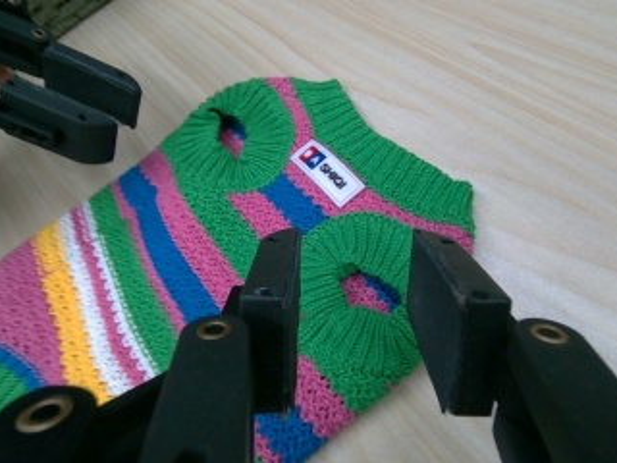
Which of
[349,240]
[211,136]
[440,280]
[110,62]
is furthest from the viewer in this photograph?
[110,62]

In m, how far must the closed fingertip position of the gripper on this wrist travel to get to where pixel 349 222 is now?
0.06

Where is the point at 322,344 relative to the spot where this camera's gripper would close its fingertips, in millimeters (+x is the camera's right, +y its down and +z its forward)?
(-5, 32, 32)

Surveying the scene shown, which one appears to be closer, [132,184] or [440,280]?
[440,280]

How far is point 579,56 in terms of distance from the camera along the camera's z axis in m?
0.19

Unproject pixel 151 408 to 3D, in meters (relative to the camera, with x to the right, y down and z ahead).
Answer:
(-0.024, 0.027, 0.064)

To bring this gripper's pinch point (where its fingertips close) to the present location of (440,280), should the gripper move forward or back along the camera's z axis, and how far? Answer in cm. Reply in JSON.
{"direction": "back", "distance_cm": 3.1}

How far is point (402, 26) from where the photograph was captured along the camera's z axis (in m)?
0.22

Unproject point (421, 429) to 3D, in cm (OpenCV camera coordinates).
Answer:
(3.7, 6.5, 13.6)

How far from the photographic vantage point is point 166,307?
0.17 m

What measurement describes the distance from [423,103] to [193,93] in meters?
0.13

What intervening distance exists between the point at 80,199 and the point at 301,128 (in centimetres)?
12.7

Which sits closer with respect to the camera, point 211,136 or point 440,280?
point 440,280

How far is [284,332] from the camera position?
0.07m

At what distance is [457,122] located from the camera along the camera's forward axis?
18.7 cm

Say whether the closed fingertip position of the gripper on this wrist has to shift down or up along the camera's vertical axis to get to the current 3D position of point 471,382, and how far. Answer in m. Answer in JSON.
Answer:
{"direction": "down", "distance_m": 0.020}

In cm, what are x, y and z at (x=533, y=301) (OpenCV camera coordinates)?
(7.9, 2.5, 14.5)

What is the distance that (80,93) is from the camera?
186 millimetres

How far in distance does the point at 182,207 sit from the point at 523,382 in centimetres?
15.6

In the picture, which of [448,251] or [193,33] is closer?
[448,251]

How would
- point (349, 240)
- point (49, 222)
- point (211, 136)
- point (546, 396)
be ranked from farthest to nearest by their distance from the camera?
point (49, 222) > point (211, 136) > point (349, 240) > point (546, 396)

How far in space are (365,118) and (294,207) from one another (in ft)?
0.20

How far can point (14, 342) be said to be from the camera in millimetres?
183

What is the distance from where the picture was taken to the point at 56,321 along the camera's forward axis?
0.19 meters

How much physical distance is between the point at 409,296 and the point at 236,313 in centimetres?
4.9

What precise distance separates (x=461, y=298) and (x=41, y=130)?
0.17m

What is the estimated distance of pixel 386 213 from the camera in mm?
166
